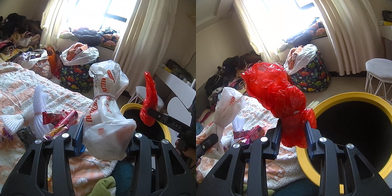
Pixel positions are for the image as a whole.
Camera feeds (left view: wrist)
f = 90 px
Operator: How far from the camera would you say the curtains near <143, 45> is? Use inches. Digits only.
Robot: 40.3
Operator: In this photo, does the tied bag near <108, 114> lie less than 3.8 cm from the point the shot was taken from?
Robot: no
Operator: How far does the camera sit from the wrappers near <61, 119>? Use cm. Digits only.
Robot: 23.8
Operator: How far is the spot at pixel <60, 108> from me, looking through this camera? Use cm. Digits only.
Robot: 29.1
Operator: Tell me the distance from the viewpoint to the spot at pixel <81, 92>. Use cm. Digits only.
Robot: 129.0
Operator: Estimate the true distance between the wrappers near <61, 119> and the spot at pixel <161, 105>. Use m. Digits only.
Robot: 0.842
